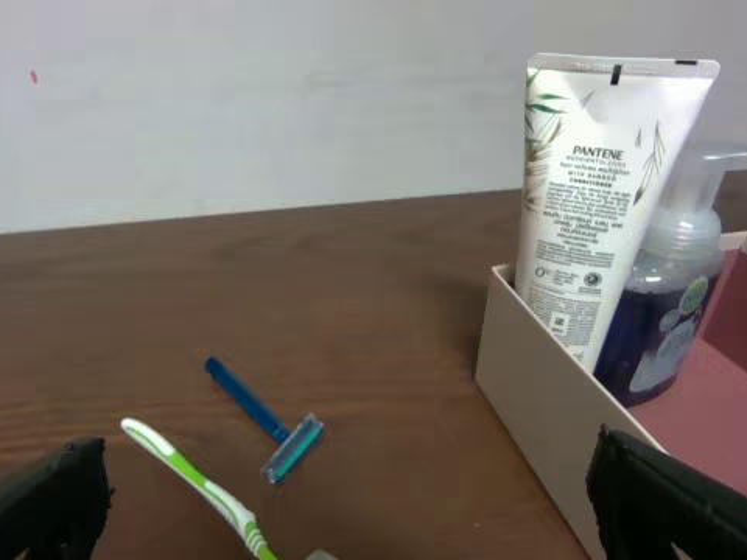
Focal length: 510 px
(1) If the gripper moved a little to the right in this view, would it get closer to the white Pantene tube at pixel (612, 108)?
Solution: yes
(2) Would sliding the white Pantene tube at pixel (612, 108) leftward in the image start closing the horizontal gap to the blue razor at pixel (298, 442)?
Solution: yes
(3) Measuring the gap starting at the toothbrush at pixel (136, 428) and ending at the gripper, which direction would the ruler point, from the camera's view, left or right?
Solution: right
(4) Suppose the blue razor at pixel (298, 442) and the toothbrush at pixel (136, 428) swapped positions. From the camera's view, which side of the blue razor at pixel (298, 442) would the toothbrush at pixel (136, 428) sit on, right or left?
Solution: right
